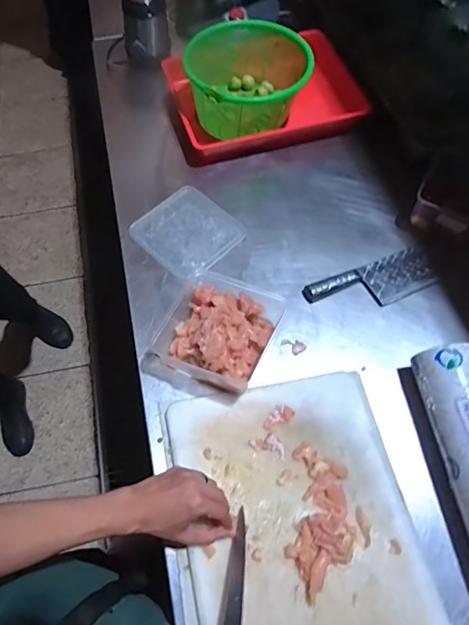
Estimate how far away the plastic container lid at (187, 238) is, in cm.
80.6
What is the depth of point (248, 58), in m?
0.822
